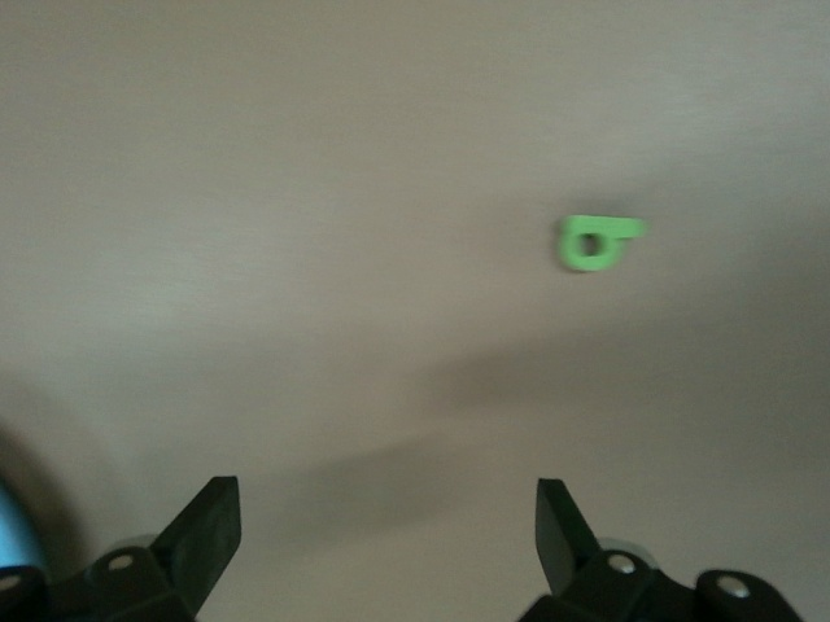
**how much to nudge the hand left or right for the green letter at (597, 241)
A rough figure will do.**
I'd say 9 centimeters to the right.

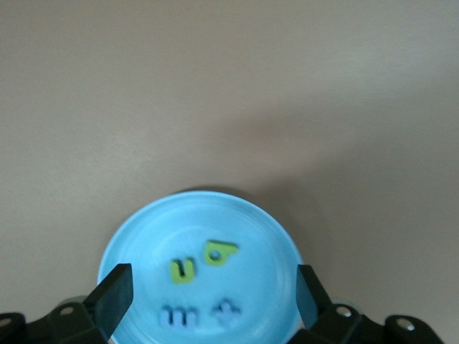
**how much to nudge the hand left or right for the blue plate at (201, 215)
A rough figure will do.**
I'd say 2 centimeters to the left.

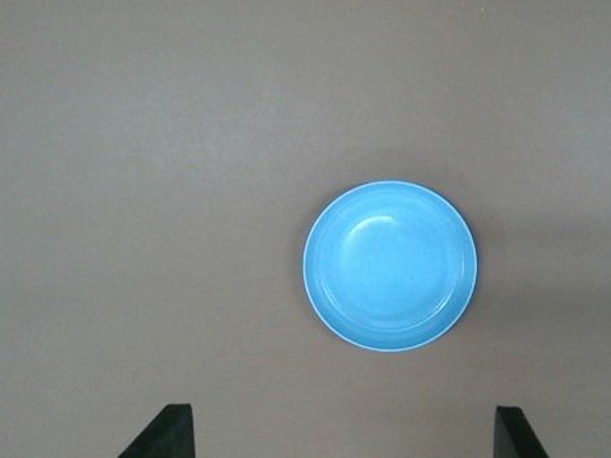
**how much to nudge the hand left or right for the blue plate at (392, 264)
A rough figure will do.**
I'd say 3 centimeters to the right.

